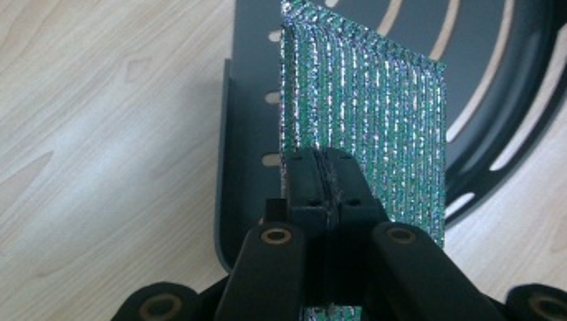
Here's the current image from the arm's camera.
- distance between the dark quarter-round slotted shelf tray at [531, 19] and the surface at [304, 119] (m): 0.224
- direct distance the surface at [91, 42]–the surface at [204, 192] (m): 0.119
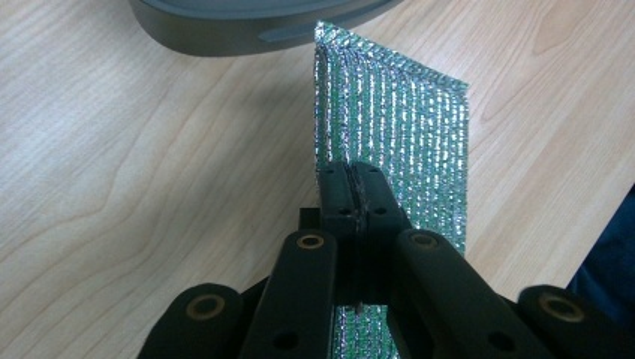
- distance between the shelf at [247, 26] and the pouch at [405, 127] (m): 0.079
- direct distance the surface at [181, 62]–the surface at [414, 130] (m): 0.111
